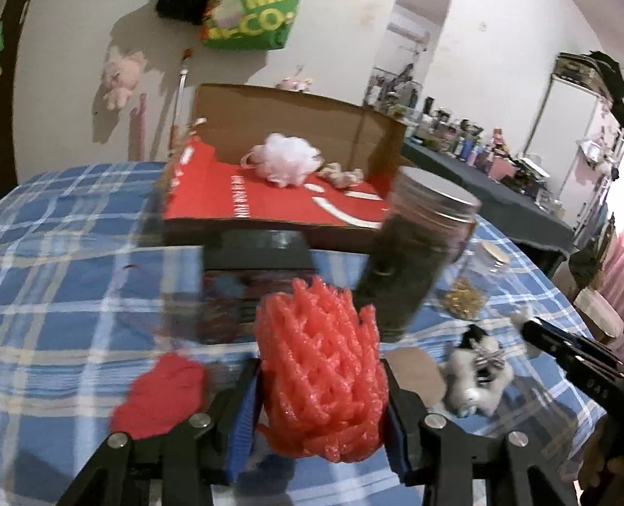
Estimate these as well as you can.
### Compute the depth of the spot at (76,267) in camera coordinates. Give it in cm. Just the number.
19.6

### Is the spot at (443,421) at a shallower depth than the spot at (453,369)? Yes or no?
Yes

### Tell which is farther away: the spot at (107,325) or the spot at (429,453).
spot at (107,325)

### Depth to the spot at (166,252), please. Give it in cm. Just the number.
22.9

